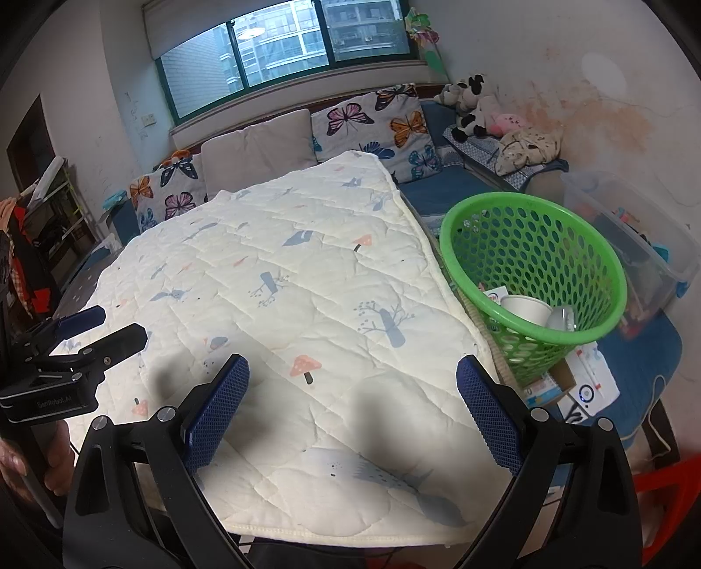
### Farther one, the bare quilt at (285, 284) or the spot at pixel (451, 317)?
The bare quilt at (285, 284)

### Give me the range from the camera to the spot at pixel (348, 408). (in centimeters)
19.0 centimeters

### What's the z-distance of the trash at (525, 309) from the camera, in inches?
11.4 inches

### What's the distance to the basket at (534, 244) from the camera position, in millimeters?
378 millimeters

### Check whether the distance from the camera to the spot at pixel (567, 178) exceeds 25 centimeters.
Yes

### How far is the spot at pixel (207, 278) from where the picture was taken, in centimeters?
36.2 centimeters

